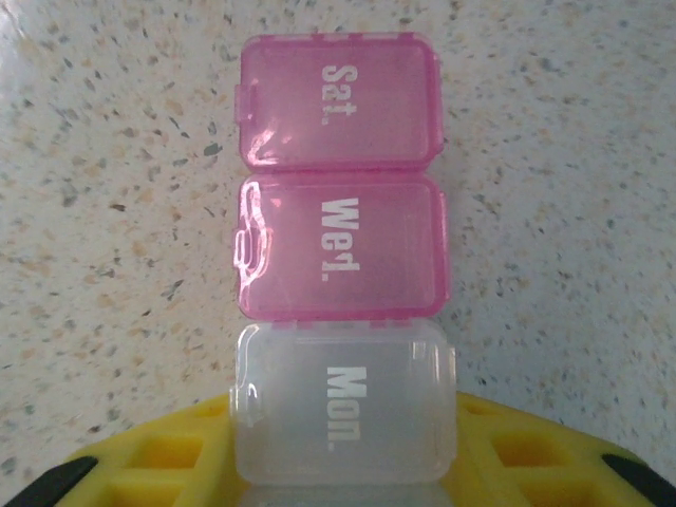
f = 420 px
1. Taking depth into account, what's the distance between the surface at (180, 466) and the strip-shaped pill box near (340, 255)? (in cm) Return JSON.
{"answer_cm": 4.7}
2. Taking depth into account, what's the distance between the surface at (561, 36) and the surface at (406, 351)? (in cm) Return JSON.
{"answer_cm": 14.0}
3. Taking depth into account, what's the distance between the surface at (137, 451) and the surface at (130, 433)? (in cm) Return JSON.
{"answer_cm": 0.6}
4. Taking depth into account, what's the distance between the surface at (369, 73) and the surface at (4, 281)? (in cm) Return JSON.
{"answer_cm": 10.2}
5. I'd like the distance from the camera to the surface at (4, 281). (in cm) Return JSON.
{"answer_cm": 10.3}
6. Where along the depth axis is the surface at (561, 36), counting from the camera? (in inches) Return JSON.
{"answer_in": 5.7}
